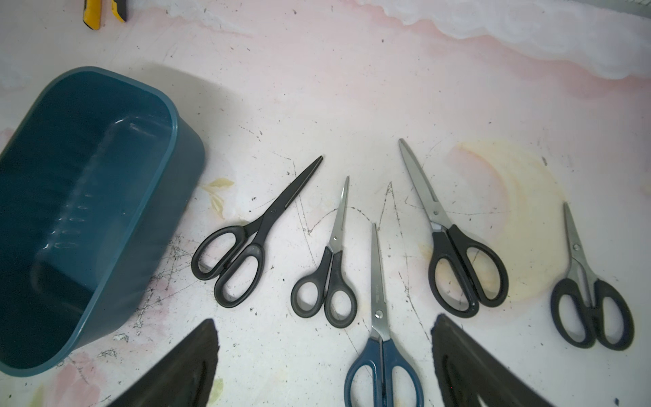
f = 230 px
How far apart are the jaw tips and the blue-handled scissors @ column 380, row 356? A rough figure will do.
6 inches

